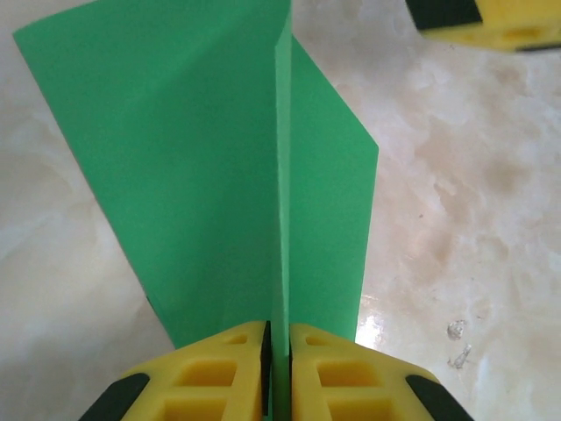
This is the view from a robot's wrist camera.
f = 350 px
I need to point straight at the green sheet at x=226, y=162. How much left/right, how much up/down?
A) left 18 millimetres and up 35 millimetres
B) left 18 millimetres and down 35 millimetres
=> A) left 18 millimetres and up 35 millimetres
How far in the gripper's pointing direction does the green sheet at x=226, y=162 lie beyond the fingertips?
A) 24 millimetres
B) 48 millimetres
=> B) 48 millimetres
